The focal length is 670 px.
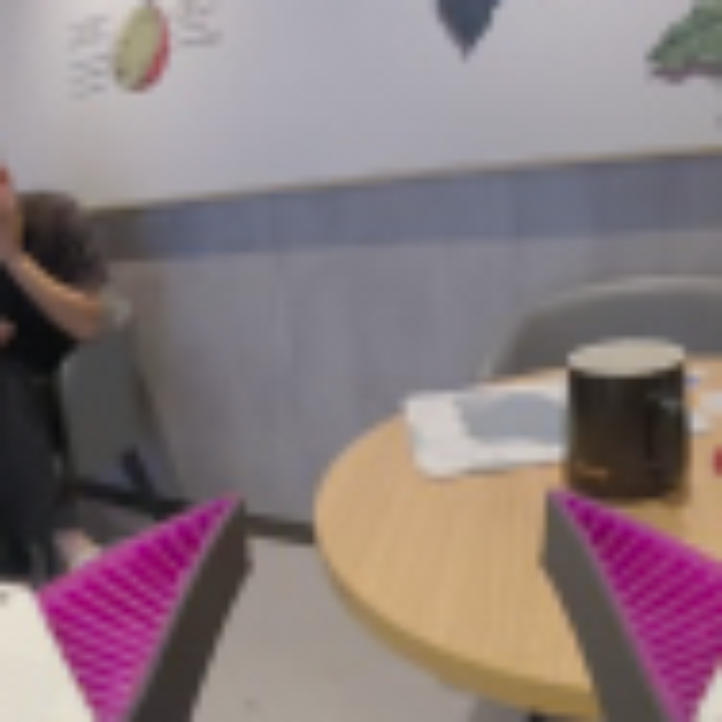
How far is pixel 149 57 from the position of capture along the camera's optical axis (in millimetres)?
1706

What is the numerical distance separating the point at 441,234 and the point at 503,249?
0.15 metres

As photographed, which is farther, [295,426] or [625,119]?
[295,426]

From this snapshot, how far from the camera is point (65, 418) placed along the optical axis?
5.000ft

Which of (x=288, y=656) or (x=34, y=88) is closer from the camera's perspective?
(x=288, y=656)

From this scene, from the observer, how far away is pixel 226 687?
1.35 m

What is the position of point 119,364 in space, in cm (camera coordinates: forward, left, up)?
(173.8, 65.1, -2.6)

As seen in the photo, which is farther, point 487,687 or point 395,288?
point 395,288

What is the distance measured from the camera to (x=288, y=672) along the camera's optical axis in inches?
55.07

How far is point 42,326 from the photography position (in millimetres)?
1547

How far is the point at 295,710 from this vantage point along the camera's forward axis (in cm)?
127.1

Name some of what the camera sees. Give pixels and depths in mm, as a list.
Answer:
- round wooden table (495, 564): 392 mm
- dark cup (625, 418): 431 mm

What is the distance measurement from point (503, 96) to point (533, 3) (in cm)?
22.3

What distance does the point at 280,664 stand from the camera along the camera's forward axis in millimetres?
1428

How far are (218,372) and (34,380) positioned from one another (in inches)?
22.15

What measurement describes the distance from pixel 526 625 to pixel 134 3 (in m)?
1.94

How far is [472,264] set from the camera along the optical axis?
1.53 m

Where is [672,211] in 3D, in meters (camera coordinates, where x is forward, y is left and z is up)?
(1.318, -0.673, 0.306)
